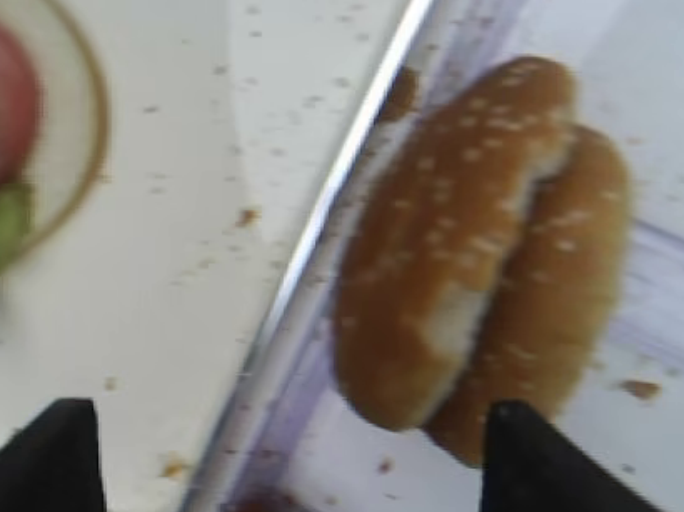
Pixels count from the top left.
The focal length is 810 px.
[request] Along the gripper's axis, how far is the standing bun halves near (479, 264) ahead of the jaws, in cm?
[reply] 3.4 cm
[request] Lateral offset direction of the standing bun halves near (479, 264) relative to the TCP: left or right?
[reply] Right
